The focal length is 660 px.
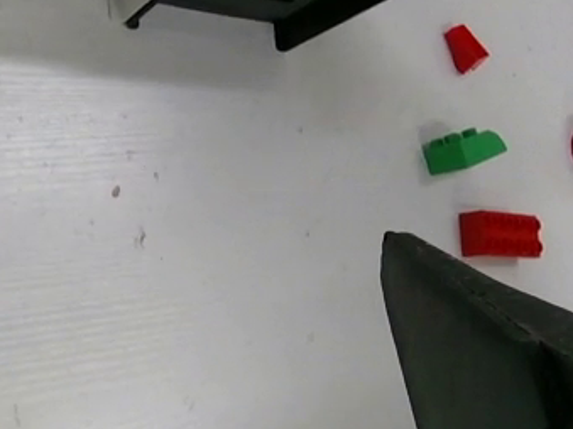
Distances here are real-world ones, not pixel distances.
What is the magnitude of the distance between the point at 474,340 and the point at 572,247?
506mm

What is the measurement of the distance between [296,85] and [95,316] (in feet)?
0.620

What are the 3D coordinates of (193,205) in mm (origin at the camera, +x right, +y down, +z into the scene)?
(-51, -5, 354)

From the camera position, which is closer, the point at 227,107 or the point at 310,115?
the point at 227,107

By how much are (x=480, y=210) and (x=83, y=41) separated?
0.314 meters

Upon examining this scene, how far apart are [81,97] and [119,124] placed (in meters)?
0.024

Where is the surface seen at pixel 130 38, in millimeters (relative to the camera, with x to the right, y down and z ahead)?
(-83, -94, 342)

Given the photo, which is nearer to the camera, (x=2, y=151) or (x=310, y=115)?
(x=2, y=151)

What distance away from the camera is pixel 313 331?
39.4 centimetres

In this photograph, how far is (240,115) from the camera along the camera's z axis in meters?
0.381

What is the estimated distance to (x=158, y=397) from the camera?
329 mm

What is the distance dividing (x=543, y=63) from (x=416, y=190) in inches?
8.17

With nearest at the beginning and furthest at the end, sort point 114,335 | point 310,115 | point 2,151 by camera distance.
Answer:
1. point 2,151
2. point 114,335
3. point 310,115

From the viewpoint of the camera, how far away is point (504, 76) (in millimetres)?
545

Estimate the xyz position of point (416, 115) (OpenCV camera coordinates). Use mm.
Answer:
(90, -70, 474)

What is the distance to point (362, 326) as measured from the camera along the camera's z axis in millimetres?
417

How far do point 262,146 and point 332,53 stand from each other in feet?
0.295

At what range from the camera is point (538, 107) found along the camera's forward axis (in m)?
0.567

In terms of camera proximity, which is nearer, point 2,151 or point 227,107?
point 2,151

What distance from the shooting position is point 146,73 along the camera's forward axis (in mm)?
346

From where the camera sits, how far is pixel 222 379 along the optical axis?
353mm

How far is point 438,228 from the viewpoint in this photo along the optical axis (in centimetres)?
47.2

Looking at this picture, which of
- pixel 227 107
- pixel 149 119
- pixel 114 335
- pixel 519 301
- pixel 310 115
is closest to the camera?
pixel 519 301
